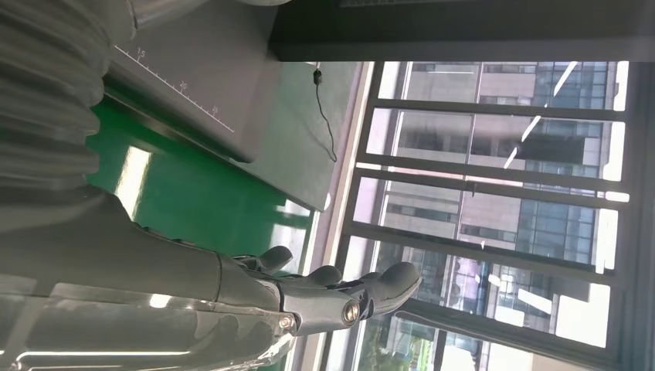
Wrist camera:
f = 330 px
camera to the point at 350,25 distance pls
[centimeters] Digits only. 39.0
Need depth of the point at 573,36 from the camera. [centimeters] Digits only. 30.4
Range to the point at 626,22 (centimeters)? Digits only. 29.1
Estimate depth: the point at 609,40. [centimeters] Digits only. 29.5
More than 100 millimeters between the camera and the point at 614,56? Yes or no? yes
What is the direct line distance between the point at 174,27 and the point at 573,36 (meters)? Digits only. 0.364
